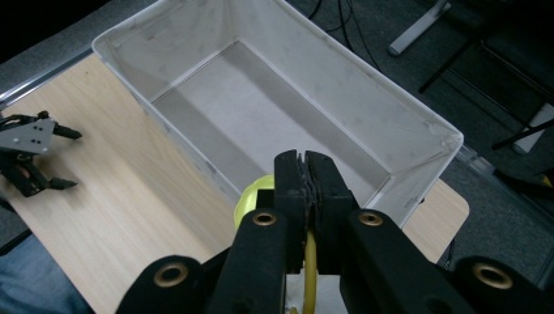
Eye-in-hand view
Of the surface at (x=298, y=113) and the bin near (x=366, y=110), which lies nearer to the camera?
bin near (x=366, y=110)
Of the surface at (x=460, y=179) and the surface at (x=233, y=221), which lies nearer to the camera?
surface at (x=233, y=221)
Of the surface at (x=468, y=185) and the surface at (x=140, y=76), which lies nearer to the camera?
surface at (x=140, y=76)
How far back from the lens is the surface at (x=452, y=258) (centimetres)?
116.5
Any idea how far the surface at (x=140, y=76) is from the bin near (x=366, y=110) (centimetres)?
41.4
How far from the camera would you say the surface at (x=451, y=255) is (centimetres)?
113.3
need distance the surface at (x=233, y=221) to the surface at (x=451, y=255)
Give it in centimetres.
103.4
